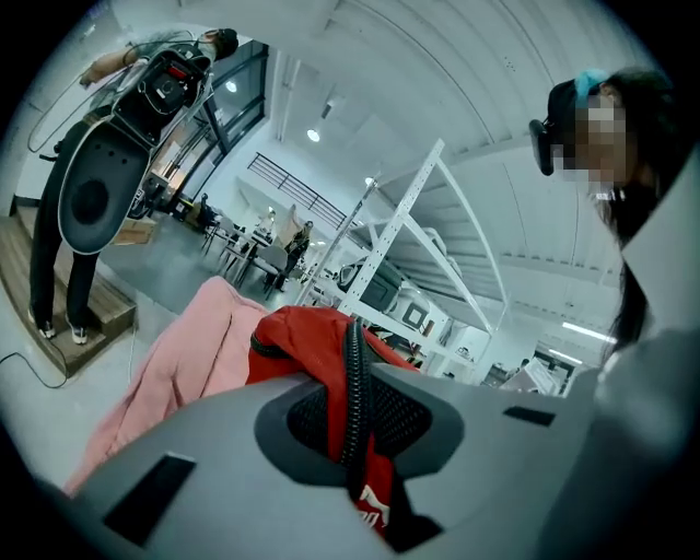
**Question:** How far off is pixel x=339, y=295 from whoever took this picture?
**Answer:** 69.4 centimetres

**Question:** I want to know how far pixel x=277, y=202 is from the black zip at x=351, y=399.
**Answer:** 573.1 centimetres

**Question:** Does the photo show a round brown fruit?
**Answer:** no

